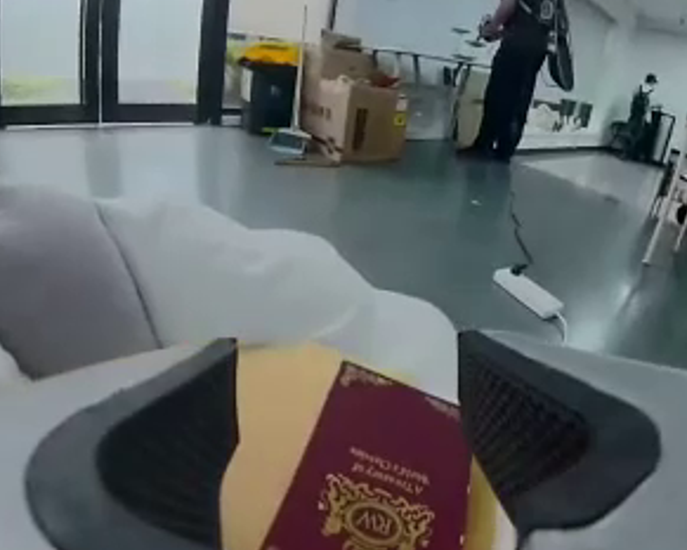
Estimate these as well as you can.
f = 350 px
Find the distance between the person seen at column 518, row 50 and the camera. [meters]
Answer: 2.114 meters
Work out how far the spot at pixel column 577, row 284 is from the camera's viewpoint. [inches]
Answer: 47.7 inches
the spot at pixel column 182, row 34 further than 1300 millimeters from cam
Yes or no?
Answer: Yes
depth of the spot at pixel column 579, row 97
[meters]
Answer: 5.103 meters
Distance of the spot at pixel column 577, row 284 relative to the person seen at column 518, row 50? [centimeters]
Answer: 194.3 centimeters
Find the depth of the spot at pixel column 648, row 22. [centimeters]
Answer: 440.1 centimeters
